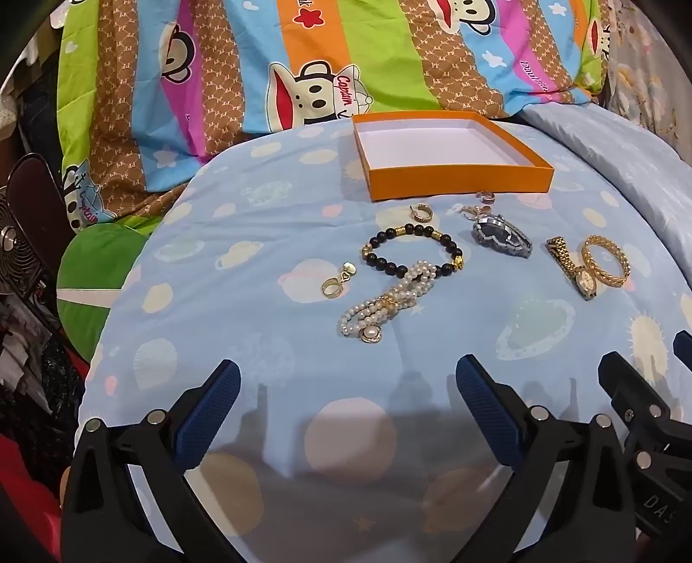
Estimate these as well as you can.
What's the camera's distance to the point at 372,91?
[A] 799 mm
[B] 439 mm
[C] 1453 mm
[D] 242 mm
[B] 439 mm
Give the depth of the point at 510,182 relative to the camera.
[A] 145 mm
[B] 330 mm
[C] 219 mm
[C] 219 mm
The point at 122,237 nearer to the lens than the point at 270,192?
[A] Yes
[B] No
[B] No
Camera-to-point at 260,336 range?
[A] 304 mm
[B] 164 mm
[B] 164 mm
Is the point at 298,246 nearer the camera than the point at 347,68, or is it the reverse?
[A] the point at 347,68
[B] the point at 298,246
[B] the point at 298,246
